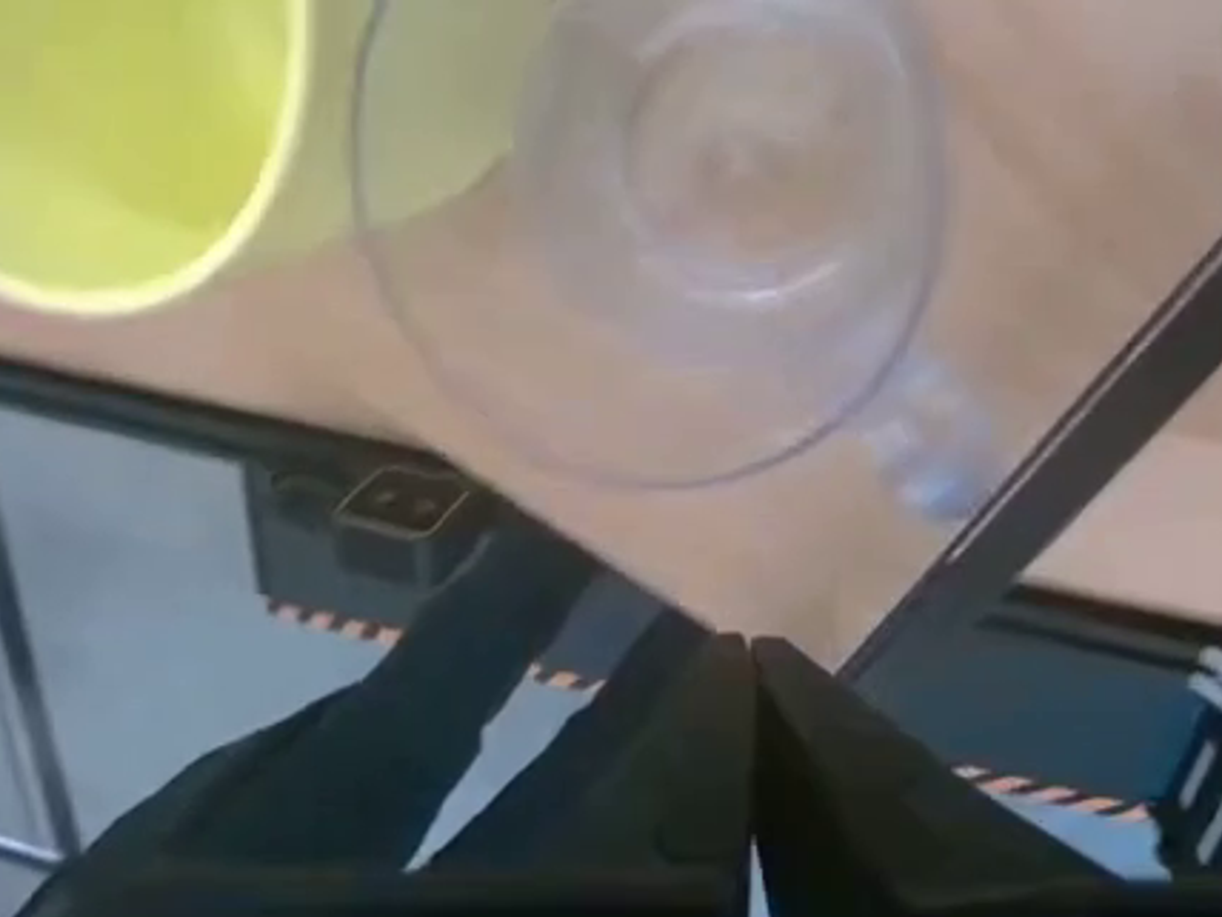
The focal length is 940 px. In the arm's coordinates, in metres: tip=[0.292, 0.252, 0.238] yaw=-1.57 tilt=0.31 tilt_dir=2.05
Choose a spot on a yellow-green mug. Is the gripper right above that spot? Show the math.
Yellow-green mug: at (95, 144)
Going straight down, the gripper lands at: (850, 373)
Error right in the image ≈ -0.117 m
Error up in the image ≈ 0.050 m
Image right, in the arm's axes = (cos(yaw), sin(yaw)) = (cos(-1.57), sin(-1.57)) = (0.001, -1.000)
Image up, in the arm's axes = (-sin(yaw), cos(yaw)) = (1.000, 0.001)
Move = error right × image right + error up × image up = -0.117 × (0.001, -1.000) + 0.050 × (1.000, 0.001) = (0.050, 0.117) m
Goal = tip + move = (0.292, 0.252) + (0.050, 0.117) = (0.342, 0.369) m
Length of the move = √(0.050² + 0.117²) = 0.127 m
Lined up (within 0.02 m)? 0.127 ≥ 0.02, so no
